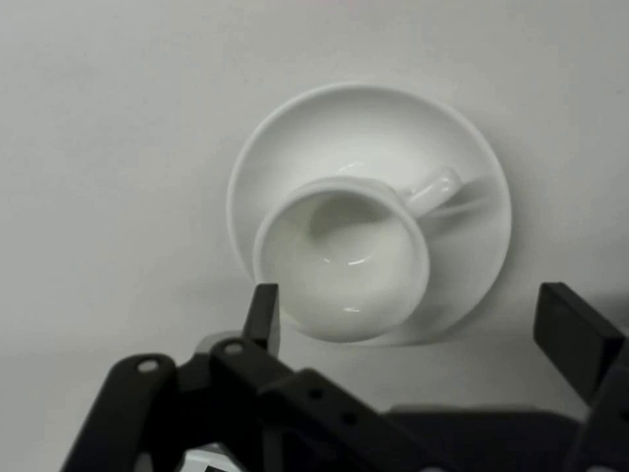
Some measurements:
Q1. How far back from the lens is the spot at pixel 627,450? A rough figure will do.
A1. 0.07m

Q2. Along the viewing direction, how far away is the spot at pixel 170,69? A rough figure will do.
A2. 0.21m

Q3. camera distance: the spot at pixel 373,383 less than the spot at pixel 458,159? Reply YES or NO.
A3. NO

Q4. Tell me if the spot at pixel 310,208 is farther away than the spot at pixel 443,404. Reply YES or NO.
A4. NO

